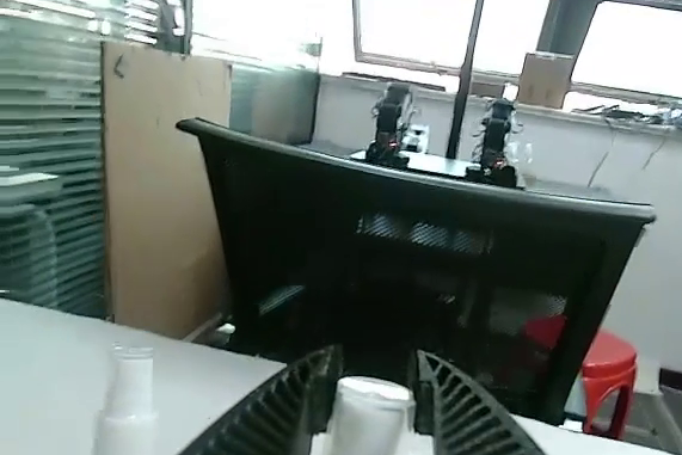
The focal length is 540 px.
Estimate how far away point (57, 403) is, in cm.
43.4
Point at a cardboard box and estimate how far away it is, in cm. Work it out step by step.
Pixel: (545, 77)
Edge pixels: (521, 75), (570, 83)
Size in pixels = √((570 - 521)² + (83 - 75)²) = 50 px
Actual size ≈ 17.8 cm
Depth = focal length · actual size / size in pixels = 540 · 17.8 / 50 = 192.2 cm
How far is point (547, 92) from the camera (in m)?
2.00
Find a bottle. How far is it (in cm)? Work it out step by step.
Pixel: (126, 422)
Edge pixels: (95, 429), (153, 445)
Size in pixels = √((153 - 95)² + (445 - 429)²) = 60 px
Actual size ≈ 2.3 cm
Depth = focal length · actual size / size in pixels = 540 · 2.3 / 60 = 20.7 cm
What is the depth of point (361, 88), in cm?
212.2
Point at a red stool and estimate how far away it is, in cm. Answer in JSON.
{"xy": [609, 369], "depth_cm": 133.2}
